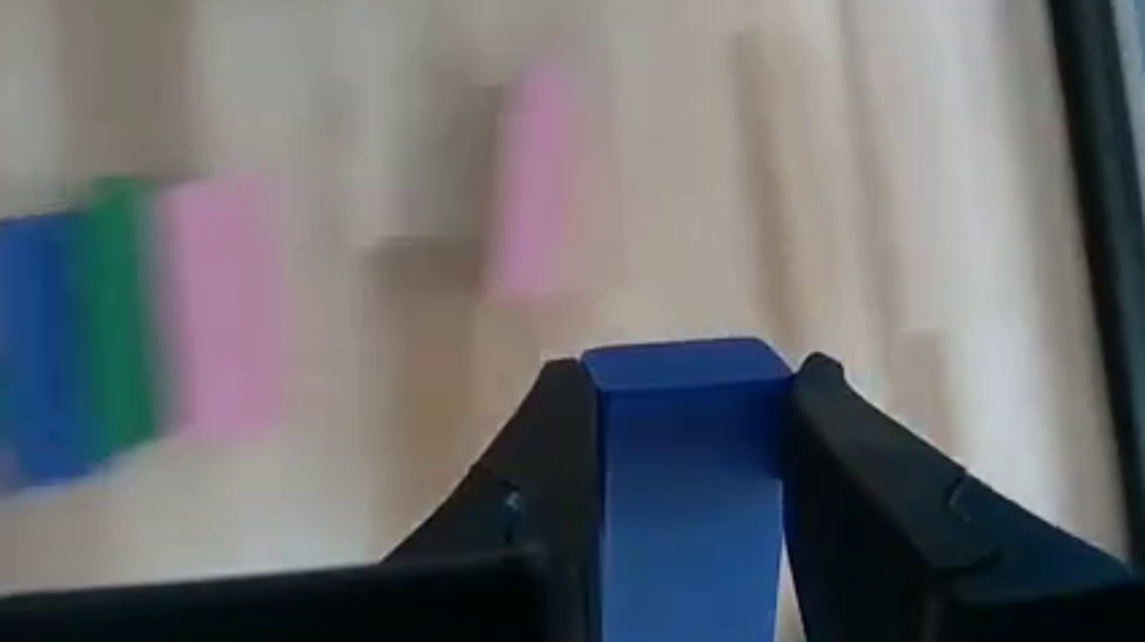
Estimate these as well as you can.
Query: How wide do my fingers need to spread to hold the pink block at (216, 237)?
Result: Maybe 34 millimetres.
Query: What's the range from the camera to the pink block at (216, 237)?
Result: Estimated at 259 millimetres.
